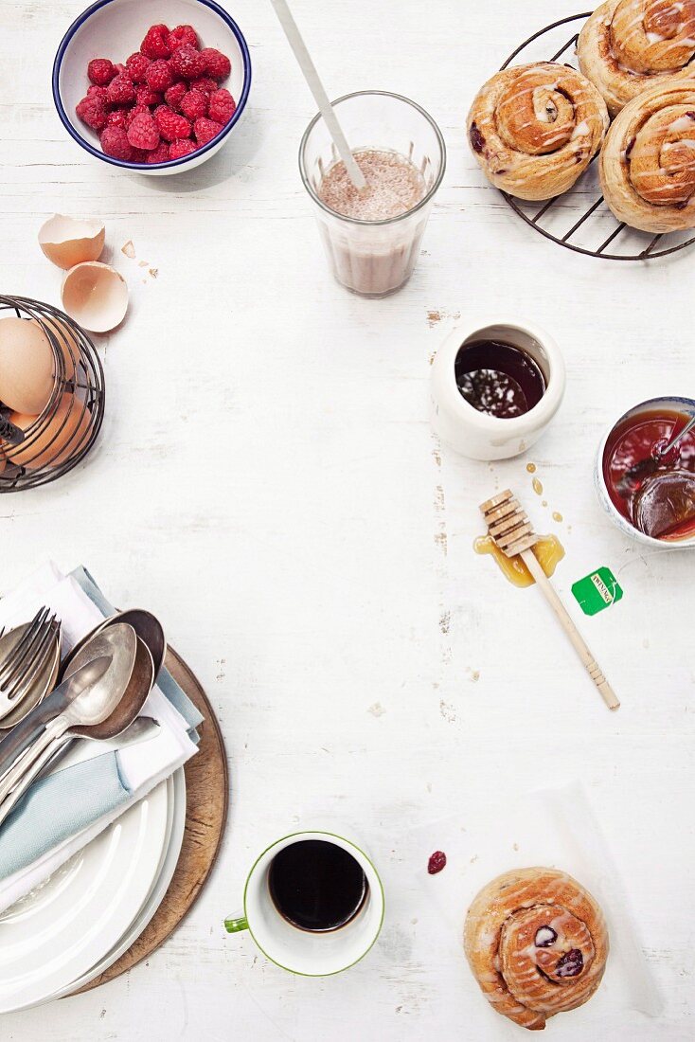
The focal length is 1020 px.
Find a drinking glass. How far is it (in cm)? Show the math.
Pixel: (389, 237)
Endpoints: (368, 295), (379, 91)
Size in the image = √((379 - 368)² + (295 - 91)²) = 204 px
Real size ≈ 13.9 cm
Distance from the camera = focal length · real size / size in the image = 1020 · 13.9 / 204 = 69.5 cm
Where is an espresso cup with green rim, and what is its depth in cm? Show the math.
Pixel: (311, 903)
Endpoints: (230, 931), (376, 871)
Size in the image = √((376 - 230)² + (931 - 871)²) = 158 px
Real size ≈ 10.0 cm
Distance from the camera = focal length · real size / size in the image = 1020 · 10.0 / 158 = 64.6 cm
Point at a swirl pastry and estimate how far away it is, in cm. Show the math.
Pixel: (535, 945)
Endpoints: (526, 868), (543, 1027)
Size in the image = √((543 - 526)² + (1027 - 868)²) = 160 px
Real size ≈ 9.9 cm
Distance from the camera = focal length · real size / size in the image = 1020 · 9.9 / 160 = 63.1 cm
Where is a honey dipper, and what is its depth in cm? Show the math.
Pixel: (522, 543)
Endpoints: (493, 497), (615, 708)
Size in the image = √((615 - 493)² + (708 - 497)²) = 244 px
Real size ≈ 16.6 cm
Distance from the camera = focal length · real size / size in the image = 1020 · 16.6 / 244 = 69.4 cm
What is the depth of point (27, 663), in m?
0.616
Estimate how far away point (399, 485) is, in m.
0.726
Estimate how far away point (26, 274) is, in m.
0.755
